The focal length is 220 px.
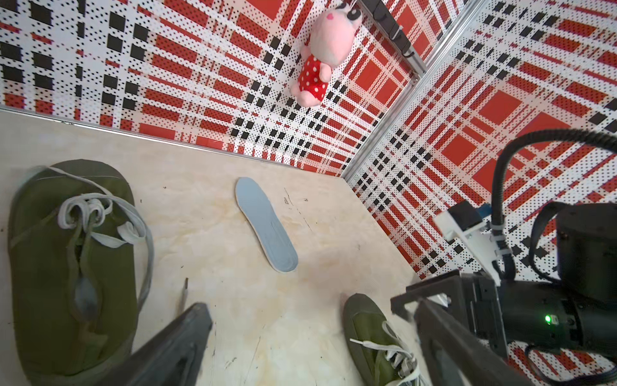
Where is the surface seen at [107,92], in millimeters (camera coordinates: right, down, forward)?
(-384, -173, 407)

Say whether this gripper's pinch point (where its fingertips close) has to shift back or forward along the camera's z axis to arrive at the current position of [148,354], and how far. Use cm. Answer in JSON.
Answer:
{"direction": "back", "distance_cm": 2.9}

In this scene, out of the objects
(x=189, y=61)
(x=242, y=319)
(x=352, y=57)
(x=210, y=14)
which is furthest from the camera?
(x=352, y=57)

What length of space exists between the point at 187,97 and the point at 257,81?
16.1 cm

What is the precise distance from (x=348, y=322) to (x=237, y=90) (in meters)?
0.520

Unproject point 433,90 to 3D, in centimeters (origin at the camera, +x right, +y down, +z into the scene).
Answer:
(41.3, -31.7, 73.4)

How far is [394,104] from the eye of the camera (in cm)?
80.1

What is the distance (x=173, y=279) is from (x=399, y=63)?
77.6cm

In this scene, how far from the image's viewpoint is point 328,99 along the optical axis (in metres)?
0.661

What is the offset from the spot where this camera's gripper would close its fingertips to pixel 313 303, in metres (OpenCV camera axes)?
(0.003, 0.136, 0.288)

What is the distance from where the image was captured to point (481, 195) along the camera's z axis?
0.622 meters

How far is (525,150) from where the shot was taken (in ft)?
1.851

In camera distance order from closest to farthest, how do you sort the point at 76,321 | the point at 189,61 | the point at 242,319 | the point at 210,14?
the point at 76,321, the point at 242,319, the point at 210,14, the point at 189,61

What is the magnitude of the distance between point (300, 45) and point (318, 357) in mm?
587

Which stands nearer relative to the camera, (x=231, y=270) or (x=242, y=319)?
(x=242, y=319)

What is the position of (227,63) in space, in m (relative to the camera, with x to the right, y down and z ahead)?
(-0.183, -0.259, 0.468)

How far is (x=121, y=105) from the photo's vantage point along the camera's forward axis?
42.9 cm

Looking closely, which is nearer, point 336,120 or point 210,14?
point 210,14

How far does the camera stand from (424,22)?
62.2cm

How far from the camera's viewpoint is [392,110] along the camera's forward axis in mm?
808

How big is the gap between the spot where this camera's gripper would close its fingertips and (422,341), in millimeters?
47

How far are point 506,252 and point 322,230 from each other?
36.8cm

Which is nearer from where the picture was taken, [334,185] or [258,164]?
[258,164]

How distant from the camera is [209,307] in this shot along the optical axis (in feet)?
0.945

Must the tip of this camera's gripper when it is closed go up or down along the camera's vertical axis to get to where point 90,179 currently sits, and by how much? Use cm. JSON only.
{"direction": "up", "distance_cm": 6.5}

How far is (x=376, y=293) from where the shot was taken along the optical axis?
49.8 centimetres

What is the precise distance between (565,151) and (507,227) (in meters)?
0.208
